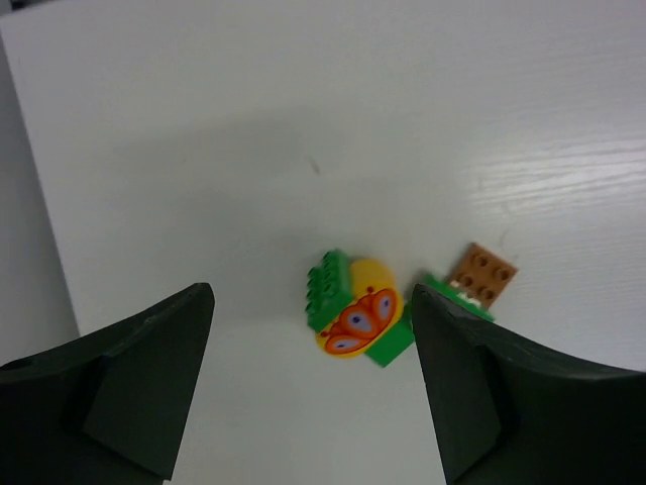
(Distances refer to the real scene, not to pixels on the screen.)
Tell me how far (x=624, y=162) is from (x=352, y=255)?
177 millimetres

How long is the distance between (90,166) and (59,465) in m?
0.293

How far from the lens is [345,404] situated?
0.304 metres

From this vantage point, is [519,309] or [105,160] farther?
[105,160]

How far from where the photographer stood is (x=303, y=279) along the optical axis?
11.43 inches

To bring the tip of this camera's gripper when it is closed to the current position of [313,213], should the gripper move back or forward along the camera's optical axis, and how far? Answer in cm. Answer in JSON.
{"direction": "forward", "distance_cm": 13.0}

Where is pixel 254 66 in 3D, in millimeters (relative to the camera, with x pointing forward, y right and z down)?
(268, -48, -124)

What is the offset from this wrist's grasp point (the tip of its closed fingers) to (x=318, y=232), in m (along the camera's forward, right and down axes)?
(0.132, 0.001, -0.027)

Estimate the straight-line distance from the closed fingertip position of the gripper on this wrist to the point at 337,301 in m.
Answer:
0.079

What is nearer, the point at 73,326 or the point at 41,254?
the point at 41,254

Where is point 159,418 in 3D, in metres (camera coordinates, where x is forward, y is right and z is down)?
(0.104, -0.044, 0.045)

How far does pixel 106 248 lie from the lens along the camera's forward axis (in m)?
0.317

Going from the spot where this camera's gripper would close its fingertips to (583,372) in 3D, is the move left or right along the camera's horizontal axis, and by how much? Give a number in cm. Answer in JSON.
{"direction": "right", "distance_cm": 4.8}

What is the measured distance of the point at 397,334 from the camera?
25.2 centimetres

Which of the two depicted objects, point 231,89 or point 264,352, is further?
point 264,352

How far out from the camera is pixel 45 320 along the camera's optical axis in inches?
15.30

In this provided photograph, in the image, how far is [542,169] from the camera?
0.808ft

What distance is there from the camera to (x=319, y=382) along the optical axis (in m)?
0.304

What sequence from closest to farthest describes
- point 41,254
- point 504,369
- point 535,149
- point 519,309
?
point 504,369, point 535,149, point 519,309, point 41,254

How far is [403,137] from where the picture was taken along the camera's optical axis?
0.848ft

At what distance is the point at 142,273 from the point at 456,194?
246mm

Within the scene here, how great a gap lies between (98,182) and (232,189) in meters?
0.113

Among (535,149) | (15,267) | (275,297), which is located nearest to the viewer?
(535,149)

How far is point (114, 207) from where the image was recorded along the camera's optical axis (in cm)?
30.9

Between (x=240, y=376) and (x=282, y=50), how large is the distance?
245 mm

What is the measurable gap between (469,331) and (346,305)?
0.443ft

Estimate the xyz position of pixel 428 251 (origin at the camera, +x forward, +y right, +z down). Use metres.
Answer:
(0.269, 0.070, 0.002)
